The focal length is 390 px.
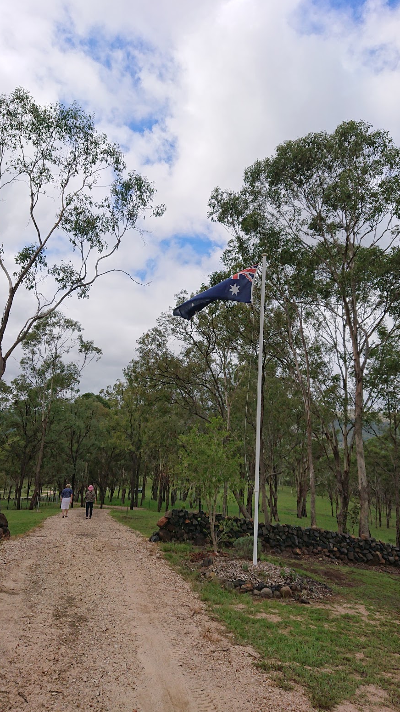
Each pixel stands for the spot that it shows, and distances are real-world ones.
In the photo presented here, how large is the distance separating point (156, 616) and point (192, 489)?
590 cm

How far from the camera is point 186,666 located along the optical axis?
508 cm

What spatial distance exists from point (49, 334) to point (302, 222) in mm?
21255

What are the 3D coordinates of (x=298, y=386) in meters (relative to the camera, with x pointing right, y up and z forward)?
(6.50, -2.00, 25.79)

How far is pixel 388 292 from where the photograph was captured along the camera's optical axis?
18.8m

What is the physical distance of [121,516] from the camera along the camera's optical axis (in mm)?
25281

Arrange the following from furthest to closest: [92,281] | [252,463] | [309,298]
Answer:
[252,463]
[309,298]
[92,281]

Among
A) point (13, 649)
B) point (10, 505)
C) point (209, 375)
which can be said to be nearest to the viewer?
point (13, 649)

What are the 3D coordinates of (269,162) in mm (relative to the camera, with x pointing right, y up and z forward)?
(3520, 9758, 19870)

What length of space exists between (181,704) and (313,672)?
6.58ft

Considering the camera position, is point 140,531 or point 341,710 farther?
point 140,531

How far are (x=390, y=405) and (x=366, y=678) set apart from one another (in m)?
23.3

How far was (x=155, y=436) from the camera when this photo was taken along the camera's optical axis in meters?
28.3

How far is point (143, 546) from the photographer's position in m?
13.5

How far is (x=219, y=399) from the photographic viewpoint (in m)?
25.1

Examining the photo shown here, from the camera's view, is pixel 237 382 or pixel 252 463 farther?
pixel 252 463

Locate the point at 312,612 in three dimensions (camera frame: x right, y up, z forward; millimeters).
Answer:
(2309, -5248, 8041)

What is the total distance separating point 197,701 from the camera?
4.25 meters

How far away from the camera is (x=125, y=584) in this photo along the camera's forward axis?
28.3 ft

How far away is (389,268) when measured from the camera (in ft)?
58.5

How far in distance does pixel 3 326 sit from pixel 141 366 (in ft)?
35.4

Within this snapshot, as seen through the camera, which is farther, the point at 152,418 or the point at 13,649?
the point at 152,418

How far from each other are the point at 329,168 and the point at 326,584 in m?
17.7
